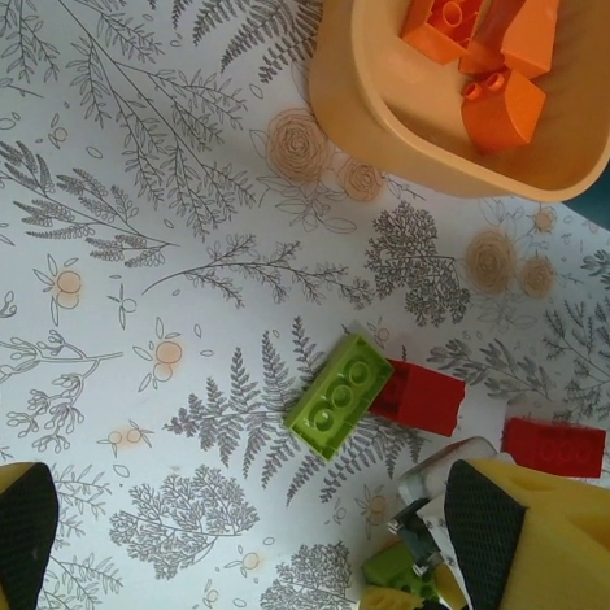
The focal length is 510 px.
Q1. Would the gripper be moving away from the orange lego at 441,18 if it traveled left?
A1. Yes

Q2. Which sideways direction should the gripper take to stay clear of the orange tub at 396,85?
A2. left

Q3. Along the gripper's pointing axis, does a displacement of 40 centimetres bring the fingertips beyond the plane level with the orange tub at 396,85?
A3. Yes

